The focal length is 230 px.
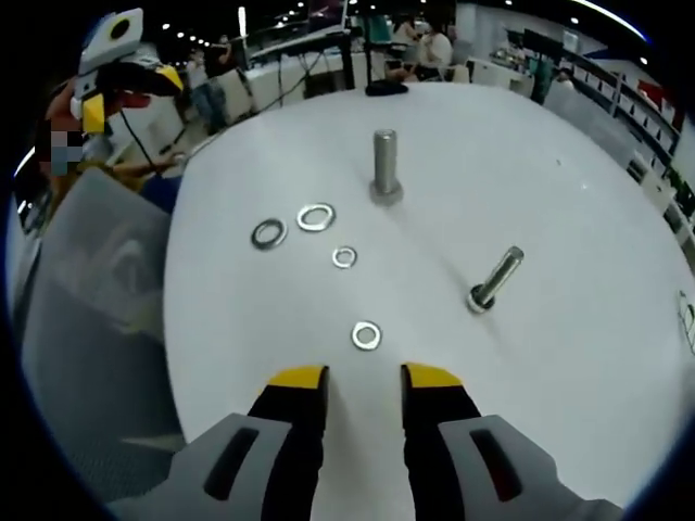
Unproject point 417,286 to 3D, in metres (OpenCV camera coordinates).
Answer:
(0.042, 0.015, 0.152)

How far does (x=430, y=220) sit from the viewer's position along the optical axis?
0.604ft

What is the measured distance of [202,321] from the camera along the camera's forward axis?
14.7 centimetres

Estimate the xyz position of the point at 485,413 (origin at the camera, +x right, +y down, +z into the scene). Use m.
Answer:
(0.077, 0.089, 0.099)

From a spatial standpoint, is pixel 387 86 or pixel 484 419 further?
pixel 387 86

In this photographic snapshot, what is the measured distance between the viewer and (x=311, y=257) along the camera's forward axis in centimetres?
17.2

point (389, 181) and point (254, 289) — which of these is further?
point (389, 181)

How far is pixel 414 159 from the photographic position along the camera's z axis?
0.789 feet

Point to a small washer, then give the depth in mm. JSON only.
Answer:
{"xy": [366, 335], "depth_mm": 136}

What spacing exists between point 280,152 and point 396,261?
0.758ft

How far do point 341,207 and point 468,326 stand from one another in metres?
0.14

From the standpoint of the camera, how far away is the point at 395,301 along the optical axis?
0.15 metres

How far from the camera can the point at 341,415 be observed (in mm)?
110

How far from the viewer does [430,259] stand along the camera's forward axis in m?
0.16

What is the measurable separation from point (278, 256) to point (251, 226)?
53 mm

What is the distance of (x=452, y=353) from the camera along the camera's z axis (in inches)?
4.88

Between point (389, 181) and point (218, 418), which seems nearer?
point (218, 418)

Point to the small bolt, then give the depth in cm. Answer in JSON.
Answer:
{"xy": [496, 278], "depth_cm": 11.0}

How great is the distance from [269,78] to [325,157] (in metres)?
1.79
